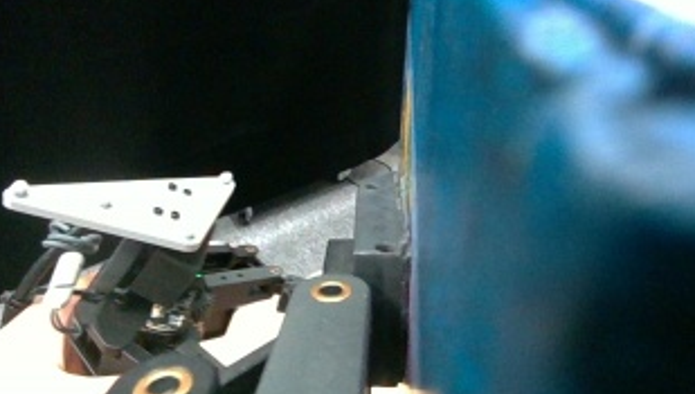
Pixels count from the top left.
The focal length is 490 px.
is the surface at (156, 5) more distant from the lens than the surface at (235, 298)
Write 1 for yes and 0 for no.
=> 1
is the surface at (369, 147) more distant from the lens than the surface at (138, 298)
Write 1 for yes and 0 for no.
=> 1
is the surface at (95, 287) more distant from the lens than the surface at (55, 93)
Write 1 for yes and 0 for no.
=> 0
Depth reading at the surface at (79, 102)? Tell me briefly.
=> 110.6 centimetres from the camera.
